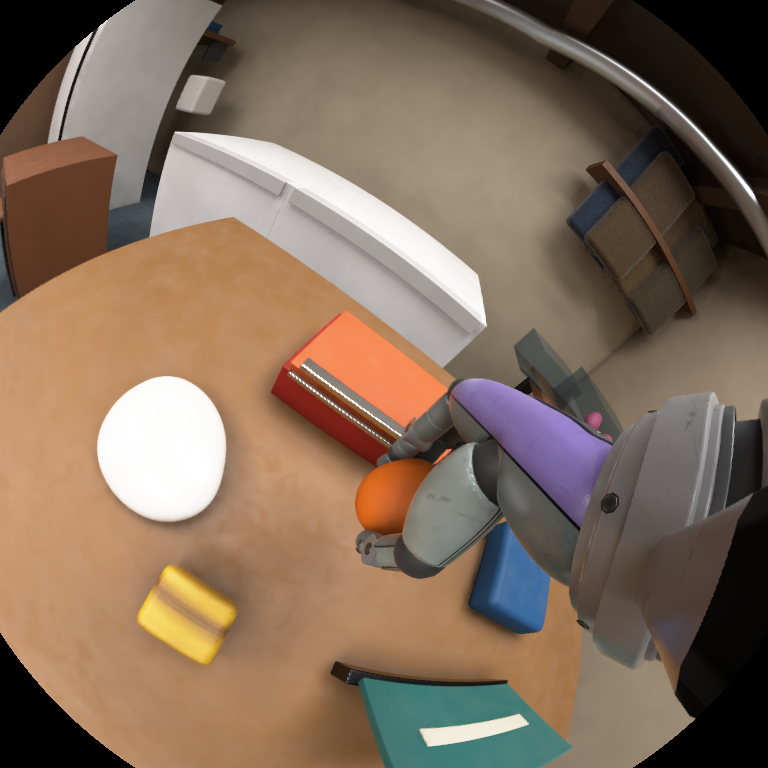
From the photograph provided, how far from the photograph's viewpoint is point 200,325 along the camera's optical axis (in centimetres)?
31.1

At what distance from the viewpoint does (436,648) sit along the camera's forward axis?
0.215 meters

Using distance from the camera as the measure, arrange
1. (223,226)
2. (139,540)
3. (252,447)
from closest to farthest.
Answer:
(139,540), (252,447), (223,226)

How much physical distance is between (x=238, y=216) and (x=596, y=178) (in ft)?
6.145

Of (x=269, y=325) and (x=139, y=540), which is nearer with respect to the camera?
(x=139, y=540)

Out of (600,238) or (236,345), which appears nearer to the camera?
(236,345)

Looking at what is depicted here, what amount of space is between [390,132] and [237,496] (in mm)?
2046

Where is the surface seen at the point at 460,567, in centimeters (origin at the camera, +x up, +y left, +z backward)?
(-25.3, -10.5, -31.2)

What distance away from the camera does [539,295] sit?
1646mm

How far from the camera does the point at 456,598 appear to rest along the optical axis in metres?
0.276

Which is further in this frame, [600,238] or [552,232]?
[552,232]

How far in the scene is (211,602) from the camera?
117 mm

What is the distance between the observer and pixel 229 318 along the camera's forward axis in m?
0.348

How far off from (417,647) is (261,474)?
266 mm

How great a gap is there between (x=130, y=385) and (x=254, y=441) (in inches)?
6.31

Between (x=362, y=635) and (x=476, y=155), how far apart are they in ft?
6.784

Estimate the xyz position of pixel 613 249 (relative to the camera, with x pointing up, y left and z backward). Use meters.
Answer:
(0.752, -1.284, -1.032)

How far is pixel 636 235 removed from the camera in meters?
0.922

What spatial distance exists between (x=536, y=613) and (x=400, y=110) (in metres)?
2.290

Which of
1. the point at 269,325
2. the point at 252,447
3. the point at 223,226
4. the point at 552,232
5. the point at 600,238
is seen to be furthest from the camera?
the point at 552,232

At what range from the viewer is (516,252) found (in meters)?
1.536

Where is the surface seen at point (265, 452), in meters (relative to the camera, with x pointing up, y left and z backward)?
(-0.074, 0.128, -0.273)

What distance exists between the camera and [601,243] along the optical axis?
1045mm
